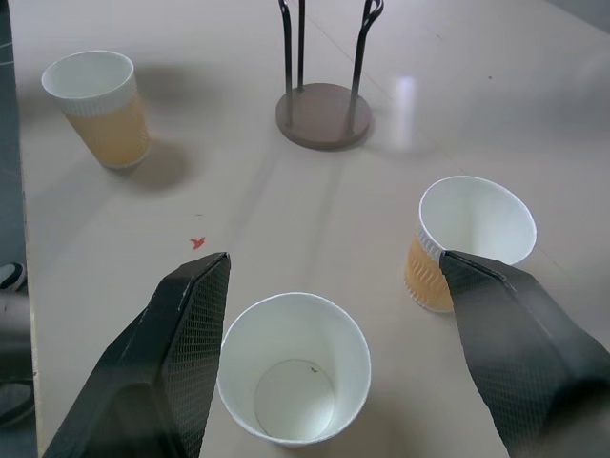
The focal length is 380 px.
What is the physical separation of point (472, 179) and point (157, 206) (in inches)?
10.10

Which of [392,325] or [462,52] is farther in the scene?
[462,52]

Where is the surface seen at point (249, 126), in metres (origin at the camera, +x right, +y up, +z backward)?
(-0.055, 0.108, -0.395)

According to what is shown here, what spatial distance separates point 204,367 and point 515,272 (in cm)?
6.7

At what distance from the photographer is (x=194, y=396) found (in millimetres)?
72

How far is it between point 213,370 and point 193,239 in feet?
0.793

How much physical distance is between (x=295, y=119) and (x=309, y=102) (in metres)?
0.033

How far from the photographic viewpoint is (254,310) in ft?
0.654

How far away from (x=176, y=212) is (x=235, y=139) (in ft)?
0.335

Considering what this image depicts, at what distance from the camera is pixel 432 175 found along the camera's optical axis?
360mm

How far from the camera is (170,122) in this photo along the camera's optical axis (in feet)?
1.304

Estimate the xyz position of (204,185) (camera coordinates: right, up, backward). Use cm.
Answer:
(-9.0, 4.1, -34.9)

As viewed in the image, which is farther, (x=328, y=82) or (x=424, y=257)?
(x=328, y=82)

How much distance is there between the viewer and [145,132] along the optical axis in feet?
1.171

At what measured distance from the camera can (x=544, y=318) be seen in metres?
0.065

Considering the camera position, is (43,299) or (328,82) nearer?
(43,299)

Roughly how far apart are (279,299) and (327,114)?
25.8cm

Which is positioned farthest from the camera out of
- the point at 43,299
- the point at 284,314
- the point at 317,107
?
the point at 317,107

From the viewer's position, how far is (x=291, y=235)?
1.054ft

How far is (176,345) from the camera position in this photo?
0.064 metres

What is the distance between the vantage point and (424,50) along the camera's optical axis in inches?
18.84

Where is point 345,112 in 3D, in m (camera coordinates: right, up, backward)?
(0.046, 0.126, -0.403)

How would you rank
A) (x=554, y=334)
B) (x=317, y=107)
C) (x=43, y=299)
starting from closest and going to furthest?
(x=554, y=334), (x=43, y=299), (x=317, y=107)
